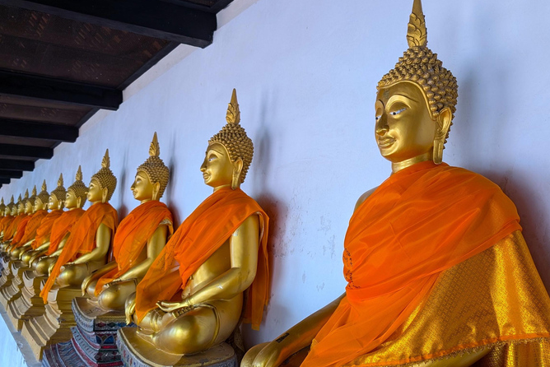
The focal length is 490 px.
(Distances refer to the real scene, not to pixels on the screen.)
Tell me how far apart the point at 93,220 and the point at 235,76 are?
5.88 feet

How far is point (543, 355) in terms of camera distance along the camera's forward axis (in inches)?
44.2

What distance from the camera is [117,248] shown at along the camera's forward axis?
3242mm

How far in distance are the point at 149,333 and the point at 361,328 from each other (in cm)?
122

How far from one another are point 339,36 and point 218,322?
4.18 ft

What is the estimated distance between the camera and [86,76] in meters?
4.48

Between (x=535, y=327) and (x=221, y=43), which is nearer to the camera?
(x=535, y=327)

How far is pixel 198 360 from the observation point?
1866 millimetres

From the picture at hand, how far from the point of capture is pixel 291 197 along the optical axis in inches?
88.9

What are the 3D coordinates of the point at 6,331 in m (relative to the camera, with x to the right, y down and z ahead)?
(-2.32, 1.28, 4.29)

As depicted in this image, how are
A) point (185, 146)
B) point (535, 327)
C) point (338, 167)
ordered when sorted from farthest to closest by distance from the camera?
point (185, 146), point (338, 167), point (535, 327)

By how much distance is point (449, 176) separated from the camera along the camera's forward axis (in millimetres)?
1230

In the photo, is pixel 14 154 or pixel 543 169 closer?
pixel 543 169

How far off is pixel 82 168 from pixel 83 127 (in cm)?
64

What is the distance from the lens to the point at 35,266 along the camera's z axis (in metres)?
4.41

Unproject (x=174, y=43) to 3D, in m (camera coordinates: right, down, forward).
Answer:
(-0.75, -1.04, 3.65)

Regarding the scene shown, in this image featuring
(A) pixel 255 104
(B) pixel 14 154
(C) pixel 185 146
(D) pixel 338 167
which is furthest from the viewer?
(B) pixel 14 154

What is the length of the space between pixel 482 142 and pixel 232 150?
1217mm

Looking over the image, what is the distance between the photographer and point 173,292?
2509 mm

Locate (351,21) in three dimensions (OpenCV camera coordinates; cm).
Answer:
(31, -66, 200)

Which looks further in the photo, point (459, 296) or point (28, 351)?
point (28, 351)

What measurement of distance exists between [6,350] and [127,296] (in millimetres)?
2202

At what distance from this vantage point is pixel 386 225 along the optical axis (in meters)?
1.23
